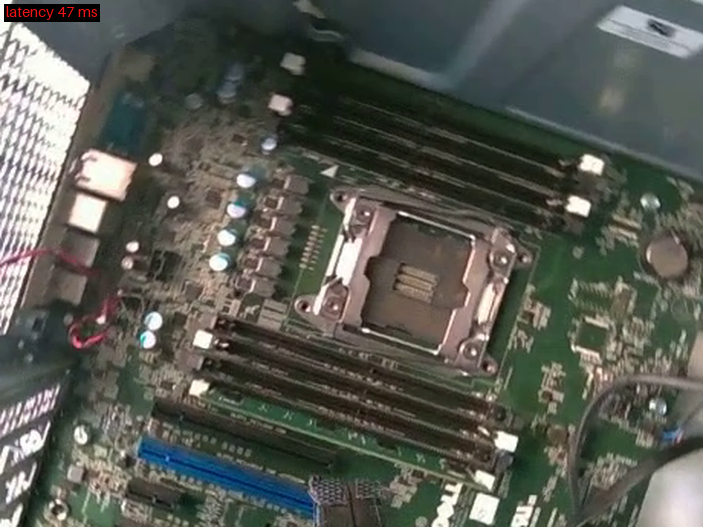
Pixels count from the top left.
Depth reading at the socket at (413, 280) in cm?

29.6

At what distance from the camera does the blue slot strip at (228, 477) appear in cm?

28.1

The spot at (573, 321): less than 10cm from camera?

no

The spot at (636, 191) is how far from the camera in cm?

30.7

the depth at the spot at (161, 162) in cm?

28.9

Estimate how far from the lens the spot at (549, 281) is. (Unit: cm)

30.2

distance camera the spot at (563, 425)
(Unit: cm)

30.2

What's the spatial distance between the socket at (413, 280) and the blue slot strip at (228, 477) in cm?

12.9

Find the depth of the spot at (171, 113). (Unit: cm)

29.1

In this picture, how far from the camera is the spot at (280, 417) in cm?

28.8

